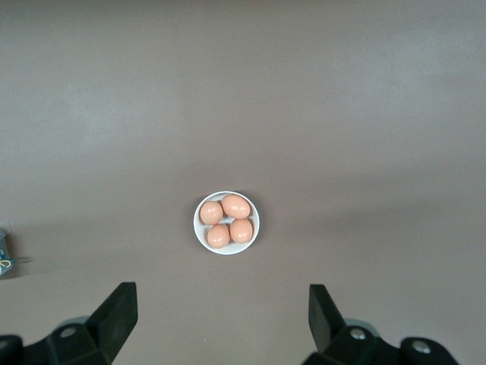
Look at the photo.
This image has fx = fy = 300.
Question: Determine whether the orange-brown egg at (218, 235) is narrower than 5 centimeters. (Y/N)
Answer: Y

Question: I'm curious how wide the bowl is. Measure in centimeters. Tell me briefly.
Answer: About 12.0 centimeters.

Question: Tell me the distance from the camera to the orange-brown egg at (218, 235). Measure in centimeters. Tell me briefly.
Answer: I'd say 52.5 centimeters.

